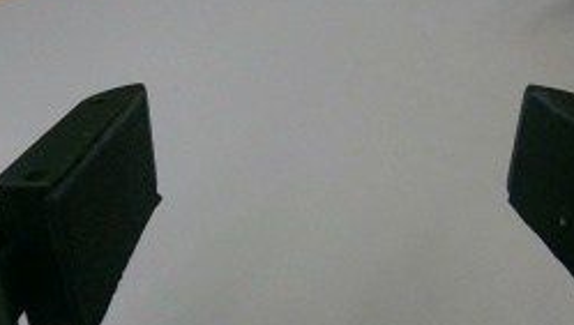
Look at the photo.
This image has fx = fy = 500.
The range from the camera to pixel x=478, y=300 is 0.19 metres.
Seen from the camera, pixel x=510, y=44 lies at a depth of 0.31 metres.
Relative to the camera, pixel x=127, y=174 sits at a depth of 0.09 metres.
